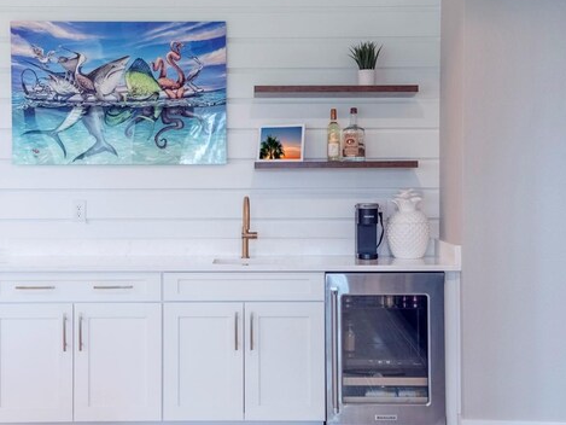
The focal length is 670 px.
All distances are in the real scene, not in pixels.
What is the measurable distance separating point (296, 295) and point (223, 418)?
2.24 ft

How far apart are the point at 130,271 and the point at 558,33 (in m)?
2.29

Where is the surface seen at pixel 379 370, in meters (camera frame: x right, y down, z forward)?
(0.47, 0.76, 3.30)

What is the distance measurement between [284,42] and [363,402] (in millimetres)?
1892

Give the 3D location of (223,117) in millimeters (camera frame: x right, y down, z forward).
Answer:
(-317, -507, 3586)

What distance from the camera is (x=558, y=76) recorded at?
3.18 m

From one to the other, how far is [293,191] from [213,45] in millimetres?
894

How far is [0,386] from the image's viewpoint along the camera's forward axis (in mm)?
3175

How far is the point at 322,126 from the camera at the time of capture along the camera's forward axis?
12.0 feet

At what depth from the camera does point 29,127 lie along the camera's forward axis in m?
3.53

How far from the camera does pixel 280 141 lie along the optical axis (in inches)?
141

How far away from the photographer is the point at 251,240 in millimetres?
3648

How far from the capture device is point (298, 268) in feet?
10.5

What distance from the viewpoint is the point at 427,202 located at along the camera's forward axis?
364 centimetres

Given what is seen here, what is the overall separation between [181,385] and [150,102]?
148 cm

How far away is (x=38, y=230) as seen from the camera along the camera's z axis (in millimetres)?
3567

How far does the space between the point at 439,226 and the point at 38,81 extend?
2273mm

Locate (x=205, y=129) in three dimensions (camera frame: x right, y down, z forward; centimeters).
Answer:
(-41, -44, 358)
